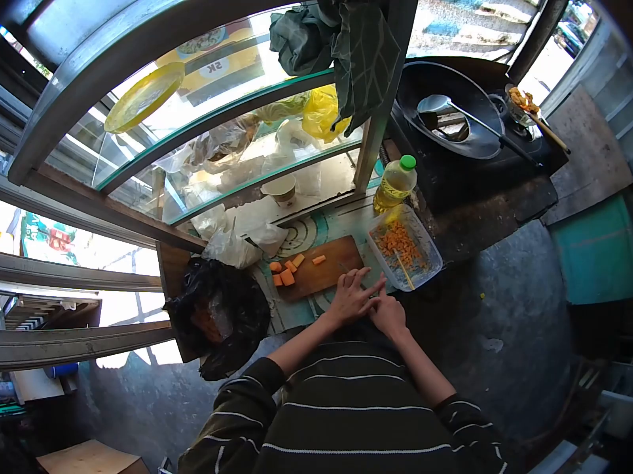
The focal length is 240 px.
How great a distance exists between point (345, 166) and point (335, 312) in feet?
1.290

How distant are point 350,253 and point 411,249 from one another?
171 mm

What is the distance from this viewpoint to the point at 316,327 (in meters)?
0.449

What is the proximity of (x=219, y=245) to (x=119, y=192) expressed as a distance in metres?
0.390

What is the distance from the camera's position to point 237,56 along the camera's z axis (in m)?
0.395

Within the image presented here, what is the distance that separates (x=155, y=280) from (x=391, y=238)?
0.624 metres

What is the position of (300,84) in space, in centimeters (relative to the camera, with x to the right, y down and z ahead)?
(-1.9, -20.2, 27.7)

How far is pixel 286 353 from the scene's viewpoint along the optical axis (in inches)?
15.31

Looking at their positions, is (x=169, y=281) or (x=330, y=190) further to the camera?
(x=330, y=190)

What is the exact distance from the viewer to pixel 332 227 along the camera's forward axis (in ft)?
2.170

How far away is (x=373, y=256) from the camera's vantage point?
636 millimetres

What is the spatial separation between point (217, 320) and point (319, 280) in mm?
272

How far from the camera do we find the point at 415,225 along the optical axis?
1.943ft

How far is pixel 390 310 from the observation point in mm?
478

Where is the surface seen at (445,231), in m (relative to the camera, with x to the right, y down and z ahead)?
(0.371, -0.018, 0.627)

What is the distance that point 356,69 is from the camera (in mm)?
195

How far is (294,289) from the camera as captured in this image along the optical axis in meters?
0.611

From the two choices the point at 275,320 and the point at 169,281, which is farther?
the point at 275,320

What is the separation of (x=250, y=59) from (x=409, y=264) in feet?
2.110

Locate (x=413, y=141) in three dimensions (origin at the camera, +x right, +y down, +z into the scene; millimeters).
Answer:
(270, -265, 601)
